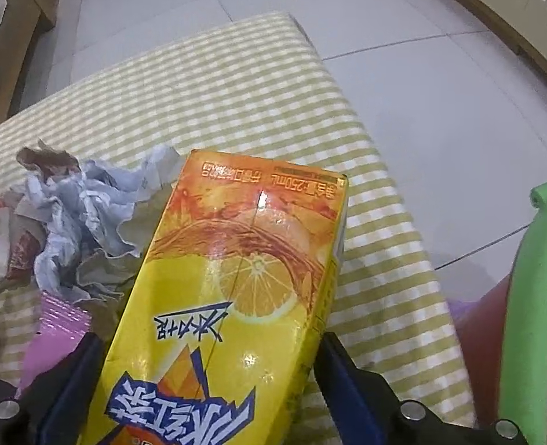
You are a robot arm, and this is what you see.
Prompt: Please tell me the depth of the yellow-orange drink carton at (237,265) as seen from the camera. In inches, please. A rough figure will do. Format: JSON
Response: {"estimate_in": 4}

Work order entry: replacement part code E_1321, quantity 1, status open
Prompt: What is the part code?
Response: The part code is E_1321.

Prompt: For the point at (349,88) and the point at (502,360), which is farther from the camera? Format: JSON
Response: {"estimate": "point at (349,88)"}

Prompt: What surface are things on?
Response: They are on a checkered, pale yellow and white surface above a light tiled floor.

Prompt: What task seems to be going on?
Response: Picking up or placing a package

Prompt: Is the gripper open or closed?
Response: The gripper's fingers are apart, on either side of the yellow and orange package.

